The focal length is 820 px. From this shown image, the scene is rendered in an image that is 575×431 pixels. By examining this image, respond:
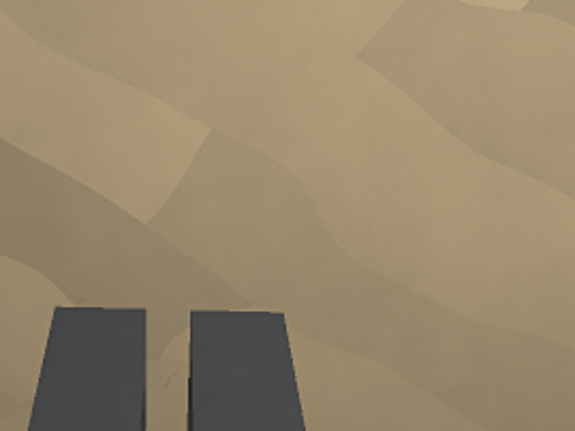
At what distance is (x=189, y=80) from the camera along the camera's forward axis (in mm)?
330

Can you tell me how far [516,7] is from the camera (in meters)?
0.33

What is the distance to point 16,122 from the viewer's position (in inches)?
13.05

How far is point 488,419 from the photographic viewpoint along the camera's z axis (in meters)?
0.44

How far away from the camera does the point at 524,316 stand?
0.41m
